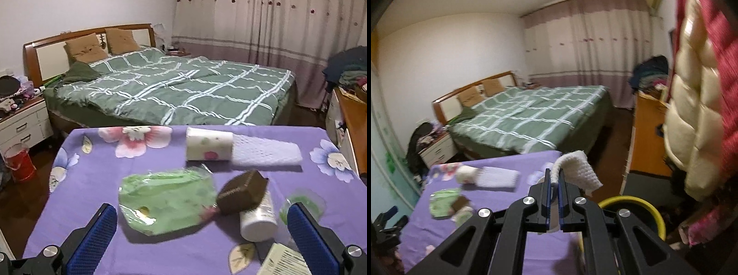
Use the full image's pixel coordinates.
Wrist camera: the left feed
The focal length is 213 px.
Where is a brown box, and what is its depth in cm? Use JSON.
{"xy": [243, 192], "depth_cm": 26.0}
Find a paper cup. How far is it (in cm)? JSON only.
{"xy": [208, 143], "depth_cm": 38.2}
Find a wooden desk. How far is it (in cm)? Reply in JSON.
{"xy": [364, 134], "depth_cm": 95.4}
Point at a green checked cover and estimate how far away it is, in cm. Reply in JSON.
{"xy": [173, 87], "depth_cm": 136.4}
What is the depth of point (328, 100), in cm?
241.4
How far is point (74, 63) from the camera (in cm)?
169.5
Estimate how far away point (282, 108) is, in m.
1.303
